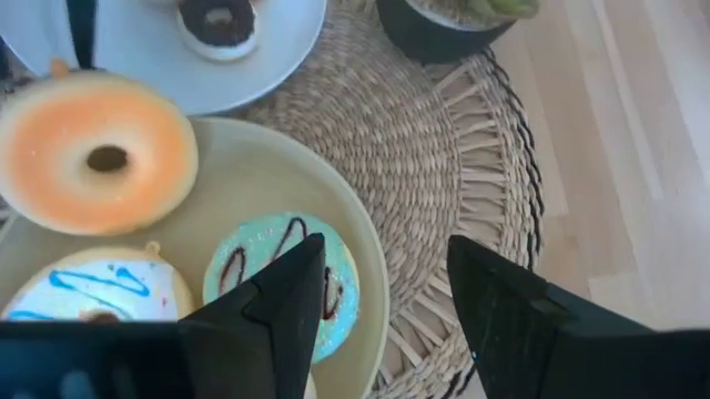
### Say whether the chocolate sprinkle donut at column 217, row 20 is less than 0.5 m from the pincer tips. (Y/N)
Y

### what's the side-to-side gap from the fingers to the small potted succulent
right by 0.041 m

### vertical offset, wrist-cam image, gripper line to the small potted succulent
up by 0.076 m

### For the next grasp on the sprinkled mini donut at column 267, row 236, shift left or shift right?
left

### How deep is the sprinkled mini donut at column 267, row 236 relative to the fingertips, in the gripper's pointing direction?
0.077 m

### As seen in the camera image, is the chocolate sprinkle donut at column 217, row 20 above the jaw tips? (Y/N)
Y

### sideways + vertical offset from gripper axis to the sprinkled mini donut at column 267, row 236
left by 0.057 m, down by 0.030 m

